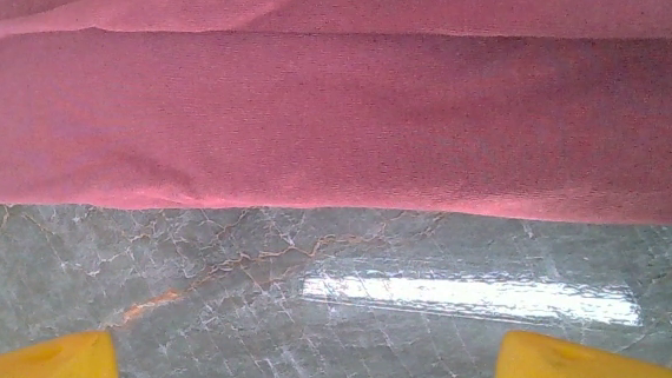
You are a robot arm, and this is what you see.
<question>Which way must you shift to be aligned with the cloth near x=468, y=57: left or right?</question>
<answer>Confirmed: right.</answer>
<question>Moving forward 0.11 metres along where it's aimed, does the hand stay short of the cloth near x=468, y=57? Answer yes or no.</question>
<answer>No.</answer>
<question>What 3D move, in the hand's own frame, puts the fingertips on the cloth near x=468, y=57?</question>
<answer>Shift 0.045 metres to the right, 0.047 metres up and 0.061 metres forward.</answer>
